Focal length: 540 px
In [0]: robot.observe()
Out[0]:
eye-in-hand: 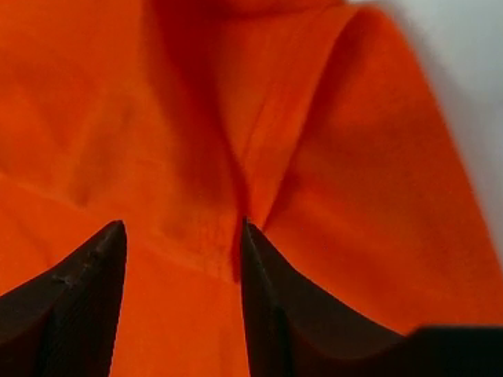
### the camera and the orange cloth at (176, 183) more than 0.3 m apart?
No.

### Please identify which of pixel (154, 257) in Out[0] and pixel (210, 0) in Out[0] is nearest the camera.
Pixel (210, 0) in Out[0] is closer to the camera.

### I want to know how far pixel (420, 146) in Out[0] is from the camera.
Maybe 0.188 m.

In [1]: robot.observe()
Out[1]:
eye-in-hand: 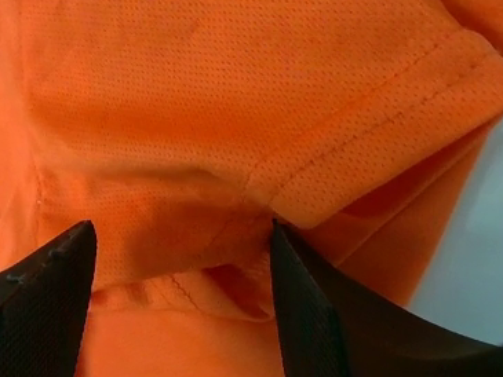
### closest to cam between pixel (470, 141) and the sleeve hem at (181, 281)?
Pixel (470, 141) is in front.

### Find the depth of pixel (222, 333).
The depth is 0.163 m.

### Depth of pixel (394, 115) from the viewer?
0.119 m.

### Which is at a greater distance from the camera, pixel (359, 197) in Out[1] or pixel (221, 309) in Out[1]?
Pixel (221, 309) in Out[1].

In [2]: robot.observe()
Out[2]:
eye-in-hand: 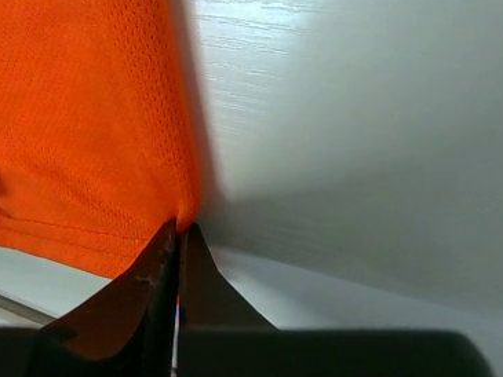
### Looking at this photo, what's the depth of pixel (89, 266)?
Its depth is about 0.171 m.

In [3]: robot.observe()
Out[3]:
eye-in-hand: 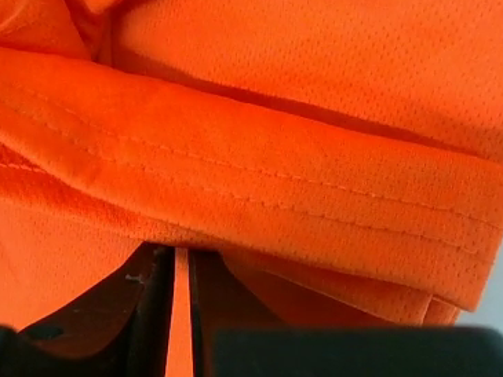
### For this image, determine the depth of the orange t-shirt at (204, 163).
That's 0.115 m.

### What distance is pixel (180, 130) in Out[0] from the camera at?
Estimated at 0.197 m.

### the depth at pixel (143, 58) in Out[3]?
Roughly 0.134 m.

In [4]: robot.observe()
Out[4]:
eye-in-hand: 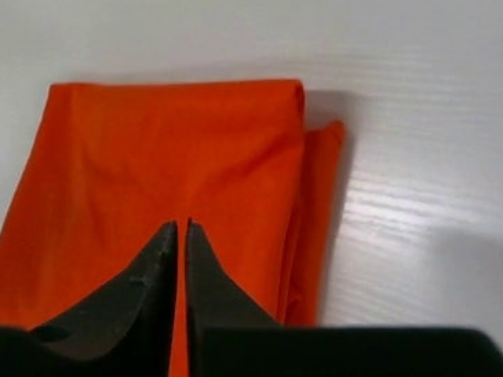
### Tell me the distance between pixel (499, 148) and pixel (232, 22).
Around 0.166 m, point to point.

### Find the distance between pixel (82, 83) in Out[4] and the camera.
0.356 m.

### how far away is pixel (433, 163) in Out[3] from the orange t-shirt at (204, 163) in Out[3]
Looks like 0.047 m.

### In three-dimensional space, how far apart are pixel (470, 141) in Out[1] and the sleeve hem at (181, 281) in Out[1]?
About 0.088 m.

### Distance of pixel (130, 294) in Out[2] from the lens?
Approximately 0.093 m.

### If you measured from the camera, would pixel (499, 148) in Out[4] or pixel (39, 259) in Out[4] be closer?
Looks like pixel (499, 148) in Out[4].

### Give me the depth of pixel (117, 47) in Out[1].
0.145 m from the camera.

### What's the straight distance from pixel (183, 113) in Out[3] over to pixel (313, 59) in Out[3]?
I'd say 0.031 m.

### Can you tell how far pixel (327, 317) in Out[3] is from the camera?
0.128 m from the camera.

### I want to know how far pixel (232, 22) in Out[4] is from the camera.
0.326 m from the camera.

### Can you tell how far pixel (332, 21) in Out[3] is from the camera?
The camera is 0.117 m from pixel (332, 21) in Out[3].

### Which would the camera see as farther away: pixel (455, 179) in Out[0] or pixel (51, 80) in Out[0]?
Pixel (51, 80) in Out[0] is further.

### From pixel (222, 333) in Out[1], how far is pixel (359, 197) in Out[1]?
I'd say 0.064 m.

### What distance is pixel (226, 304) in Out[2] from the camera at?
About 0.090 m.

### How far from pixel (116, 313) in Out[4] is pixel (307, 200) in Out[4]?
Best guess: 0.201 m.

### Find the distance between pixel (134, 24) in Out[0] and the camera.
About 0.192 m.

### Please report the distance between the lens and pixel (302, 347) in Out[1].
Roughly 0.103 m from the viewpoint.

